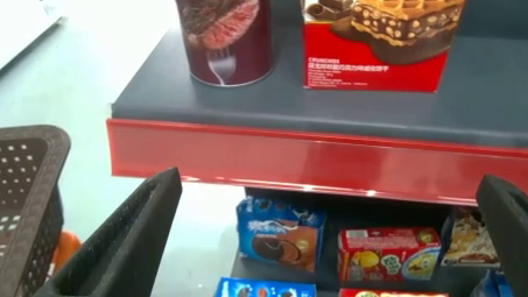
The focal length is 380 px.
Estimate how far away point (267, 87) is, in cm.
27.3
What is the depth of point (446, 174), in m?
0.249
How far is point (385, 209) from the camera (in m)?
0.657
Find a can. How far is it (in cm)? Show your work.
Location: (224, 16)
Edge pixels: (184, 39), (270, 39)
Span in pixels = 270 - 184 = 86 px
True span ≈ 5.9 cm
Distance = focal length * true span / span in pixels = 380 * 5.9 / 86 = 26.1 cm
